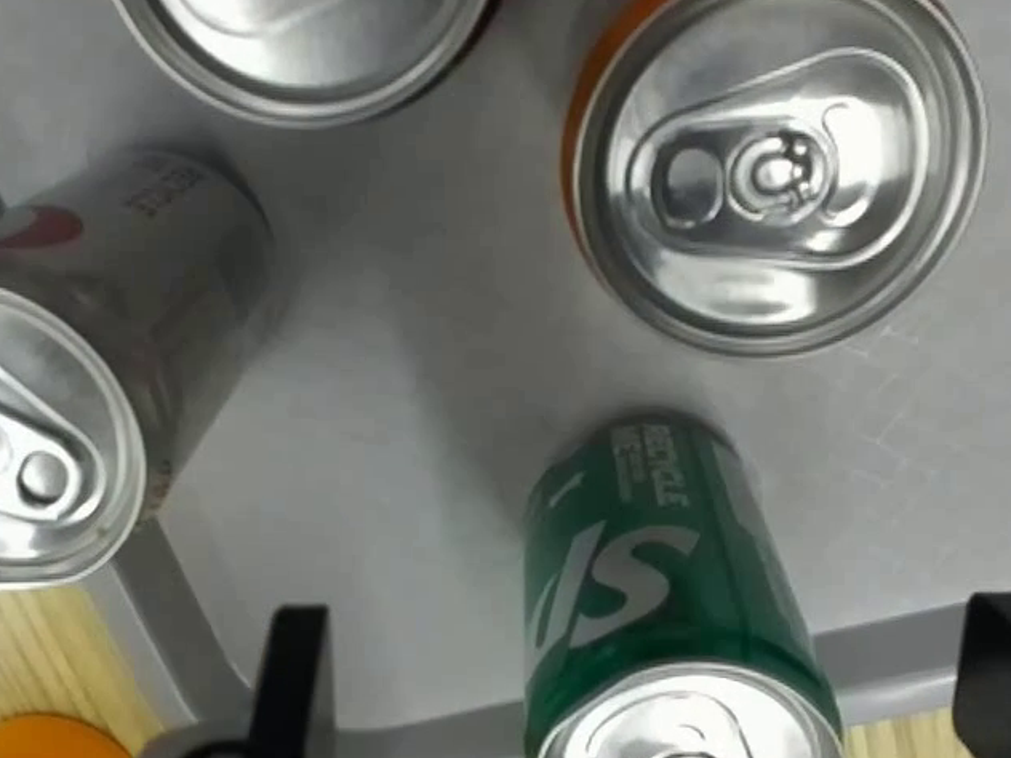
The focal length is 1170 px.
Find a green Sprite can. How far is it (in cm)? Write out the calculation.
Position in the image: (682, 741)
Edge pixels: (528, 686), (805, 628)
Apparent size = √((805 − 528)² + (686 − 628)²) = 283 px
Actual size ≈ 5.2 cm
Depth = focal length × actual size / apparent size = 1170 × 5.2 / 283 = 21.5 cm
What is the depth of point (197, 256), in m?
0.22
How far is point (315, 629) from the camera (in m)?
0.14
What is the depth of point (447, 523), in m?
0.30
